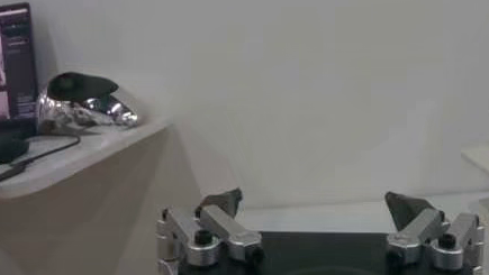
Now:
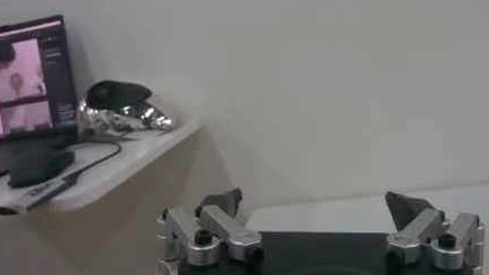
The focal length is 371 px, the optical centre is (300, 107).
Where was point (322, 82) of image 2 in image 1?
[294, 84]
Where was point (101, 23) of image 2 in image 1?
[70, 13]
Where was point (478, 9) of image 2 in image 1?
[449, 18]
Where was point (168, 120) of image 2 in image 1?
[134, 116]
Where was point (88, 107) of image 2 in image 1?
[48, 98]
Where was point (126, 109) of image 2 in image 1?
[90, 102]
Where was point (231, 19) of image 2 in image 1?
[205, 16]
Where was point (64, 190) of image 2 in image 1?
[10, 177]
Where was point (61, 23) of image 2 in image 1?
[27, 10]
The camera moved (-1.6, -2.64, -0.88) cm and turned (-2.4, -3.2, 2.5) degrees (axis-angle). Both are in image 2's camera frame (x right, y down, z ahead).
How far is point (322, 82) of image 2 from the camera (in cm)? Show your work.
Same point in image 1: (294, 84)
Lens distortion: small
With the camera's turn undone = (294, 84) rotated by (2.4, 3.2, -2.5) degrees = (313, 68)
Parallax in y = 68 − 82 = -14 px
Pixels from centre = 68 − 107 = -39 px
Depth = (focal length × move down − pixels from centre × move ahead) / parallax = (371 × (-2.64) − (-39) × (-0.88)) / (-14) = (-979.44 − 34.32) / (-14) = -1013.76 / (-14) = 72.4 cm
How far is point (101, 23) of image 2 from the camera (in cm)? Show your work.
Same point in image 1: (70, 13)
Lens distortion: small
With the camera's turn undone = (70, 13) rotated by (2.4, 3.2, -2.5) degrees = (91, 9)
Parallax in y = 9 − 23 = -14 px
Pixels from centre = 9 − 107 = -98 px
Depth = (focal length × move down − pixels from centre × move ahead) / parallax = (371 × (-2.64) − (-98) × (-0.88)) / (-14) = (-979.44 − 86.24) / (-14) = -1065.68 / (-14) = 76.1 cm
